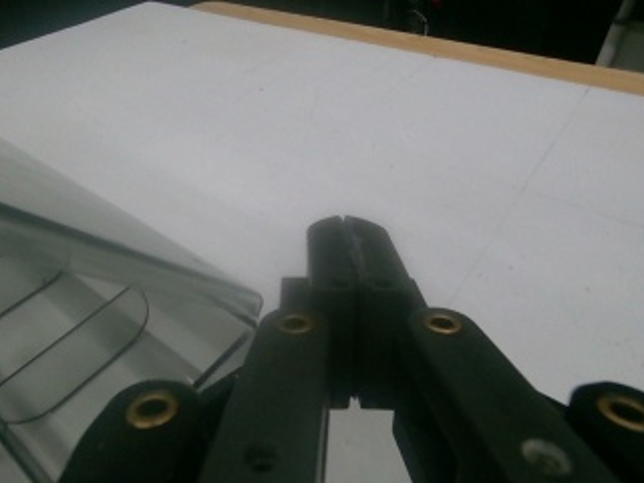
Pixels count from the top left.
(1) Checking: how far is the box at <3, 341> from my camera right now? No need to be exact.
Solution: 17 cm
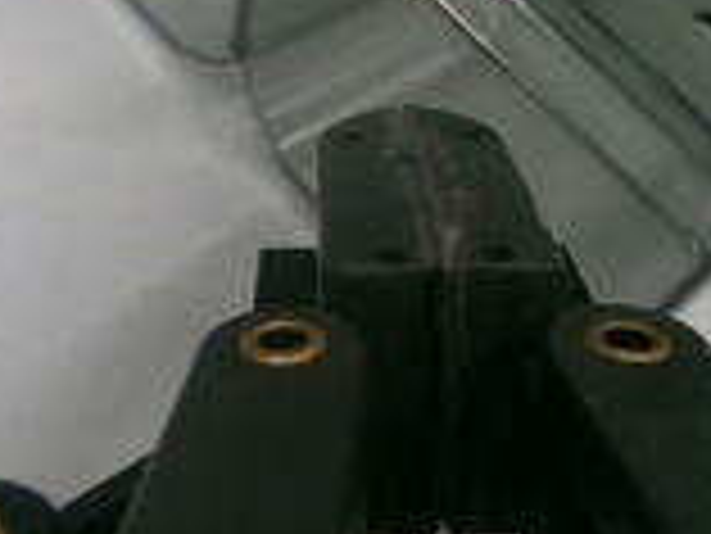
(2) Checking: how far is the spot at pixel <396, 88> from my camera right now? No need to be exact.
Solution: 14 cm
